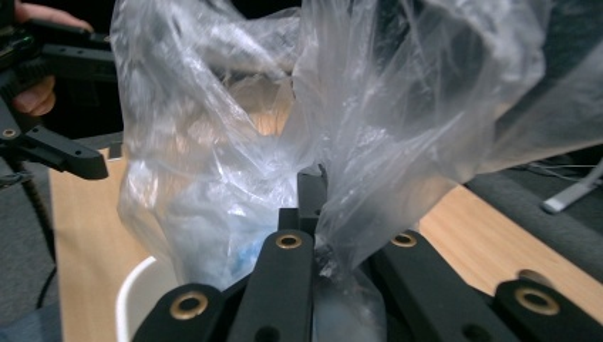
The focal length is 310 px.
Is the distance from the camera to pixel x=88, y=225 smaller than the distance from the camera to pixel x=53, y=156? No
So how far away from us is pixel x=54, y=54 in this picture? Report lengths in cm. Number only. 21.2
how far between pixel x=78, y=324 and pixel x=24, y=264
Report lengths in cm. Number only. 107.9
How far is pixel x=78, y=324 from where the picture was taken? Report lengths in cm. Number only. 32.4
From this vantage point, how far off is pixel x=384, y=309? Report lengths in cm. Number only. 6.6
